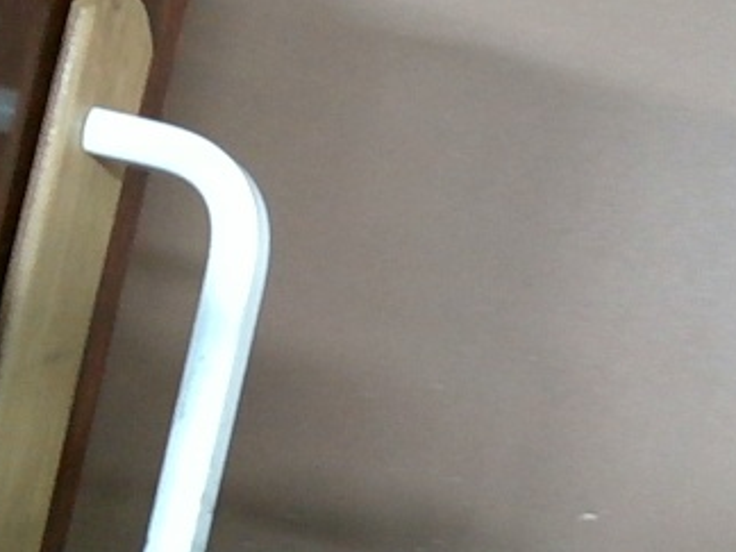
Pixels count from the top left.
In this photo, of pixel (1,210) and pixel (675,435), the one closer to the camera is pixel (1,210).
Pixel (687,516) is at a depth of 26.7 cm.
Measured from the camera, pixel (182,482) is 14.0 cm away.
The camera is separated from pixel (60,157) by 14.4 cm.
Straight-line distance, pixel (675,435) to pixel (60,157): 20.4 cm.
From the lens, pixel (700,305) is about 27.0 cm away.
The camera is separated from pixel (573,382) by 27.5 cm.
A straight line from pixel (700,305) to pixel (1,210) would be 20.9 cm long.
